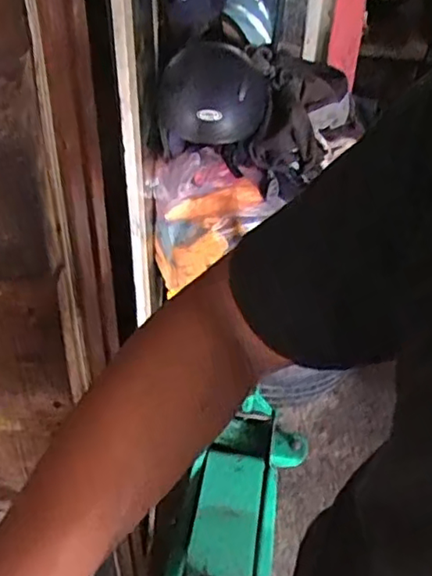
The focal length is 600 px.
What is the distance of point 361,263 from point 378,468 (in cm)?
9.9

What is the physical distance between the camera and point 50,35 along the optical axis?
0.559 meters

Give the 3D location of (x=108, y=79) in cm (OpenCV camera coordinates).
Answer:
(-17.2, -33.7, 97.4)

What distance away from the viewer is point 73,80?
2.171 feet

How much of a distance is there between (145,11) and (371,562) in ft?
3.702

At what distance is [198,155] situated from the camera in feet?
4.340

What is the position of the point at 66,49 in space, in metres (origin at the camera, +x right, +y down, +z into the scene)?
(-0.148, -0.236, 0.598)

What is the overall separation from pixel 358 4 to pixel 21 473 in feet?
4.474

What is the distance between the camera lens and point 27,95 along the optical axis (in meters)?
0.390

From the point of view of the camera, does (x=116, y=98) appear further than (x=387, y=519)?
Yes

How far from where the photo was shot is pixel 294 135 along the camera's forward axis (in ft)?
4.326

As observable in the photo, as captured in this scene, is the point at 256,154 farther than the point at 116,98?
Yes

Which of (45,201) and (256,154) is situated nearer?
(45,201)

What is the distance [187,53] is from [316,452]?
1022 millimetres

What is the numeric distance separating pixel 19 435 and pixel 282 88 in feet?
3.228

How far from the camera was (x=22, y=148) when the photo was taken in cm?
41.1

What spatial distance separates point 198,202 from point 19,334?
0.843m

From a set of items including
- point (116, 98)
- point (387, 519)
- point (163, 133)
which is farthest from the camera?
point (163, 133)

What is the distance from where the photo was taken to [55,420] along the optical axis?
0.602 m

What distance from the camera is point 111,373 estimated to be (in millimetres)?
359

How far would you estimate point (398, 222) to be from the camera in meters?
0.290

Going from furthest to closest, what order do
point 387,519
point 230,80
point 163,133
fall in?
point 163,133 > point 230,80 > point 387,519

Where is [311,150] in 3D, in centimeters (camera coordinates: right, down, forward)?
(21.7, -31.3, 136.1)
